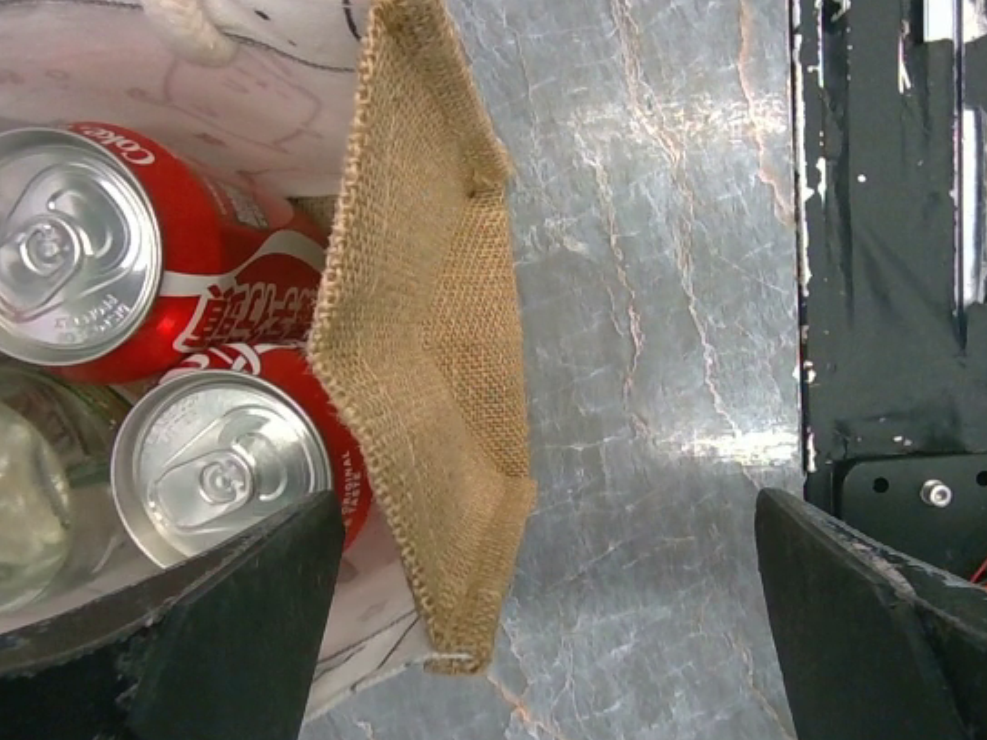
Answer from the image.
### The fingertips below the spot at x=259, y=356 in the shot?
Yes.

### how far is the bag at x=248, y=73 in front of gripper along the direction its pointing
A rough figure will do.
Around 0.08 m to go.

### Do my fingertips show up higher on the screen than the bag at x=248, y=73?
No.

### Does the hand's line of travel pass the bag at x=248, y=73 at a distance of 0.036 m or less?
No

